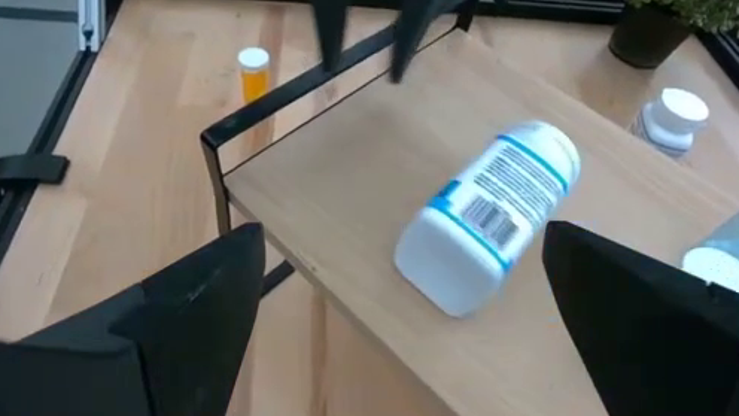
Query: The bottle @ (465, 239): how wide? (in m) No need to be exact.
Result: 0.04 metres
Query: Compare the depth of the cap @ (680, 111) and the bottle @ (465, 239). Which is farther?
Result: the cap
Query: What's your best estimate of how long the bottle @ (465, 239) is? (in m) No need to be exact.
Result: 0.09 metres
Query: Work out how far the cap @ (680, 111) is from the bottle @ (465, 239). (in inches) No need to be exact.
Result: 13 inches
